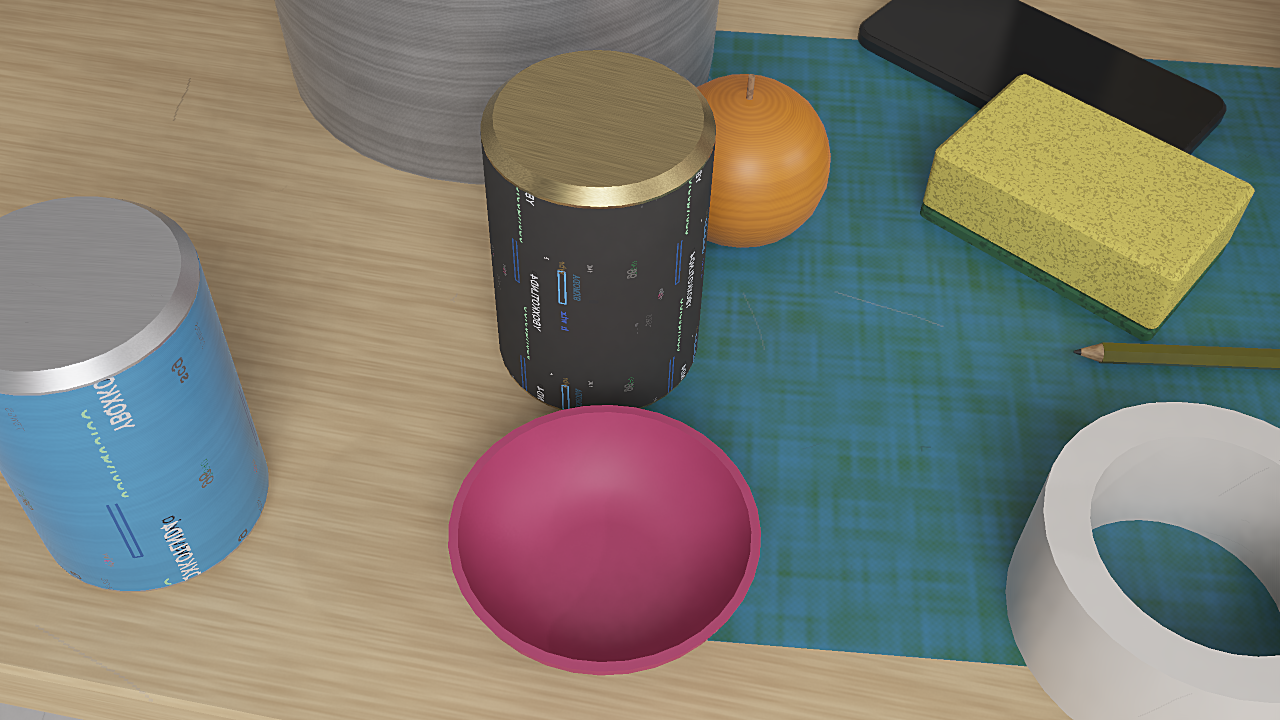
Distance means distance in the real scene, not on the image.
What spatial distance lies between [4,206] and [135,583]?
20.5 centimetres

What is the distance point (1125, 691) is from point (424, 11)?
33.0 centimetres

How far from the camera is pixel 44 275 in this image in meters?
0.363

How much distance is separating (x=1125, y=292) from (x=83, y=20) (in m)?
0.478

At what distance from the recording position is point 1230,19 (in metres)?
0.638

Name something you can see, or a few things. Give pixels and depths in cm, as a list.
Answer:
- can (121, 396): 35.3 cm
- bowl (604, 539): 43.6 cm

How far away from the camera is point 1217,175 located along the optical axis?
51.1 centimetres

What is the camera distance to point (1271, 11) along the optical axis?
64.4cm

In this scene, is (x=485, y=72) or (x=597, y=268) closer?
(x=597, y=268)

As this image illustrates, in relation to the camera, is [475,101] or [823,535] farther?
[475,101]

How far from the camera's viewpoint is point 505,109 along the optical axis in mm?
412

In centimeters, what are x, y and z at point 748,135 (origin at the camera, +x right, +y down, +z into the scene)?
(4.0, -8.2, 48.4)

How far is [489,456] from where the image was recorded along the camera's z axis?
1.396 feet

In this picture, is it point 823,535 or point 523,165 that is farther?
point 823,535

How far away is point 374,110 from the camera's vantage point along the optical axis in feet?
1.751

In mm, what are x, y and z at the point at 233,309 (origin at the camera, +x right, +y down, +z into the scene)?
(-155, -19, 503)

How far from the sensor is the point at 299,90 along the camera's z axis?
58.0 centimetres

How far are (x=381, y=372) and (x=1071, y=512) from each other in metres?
0.245
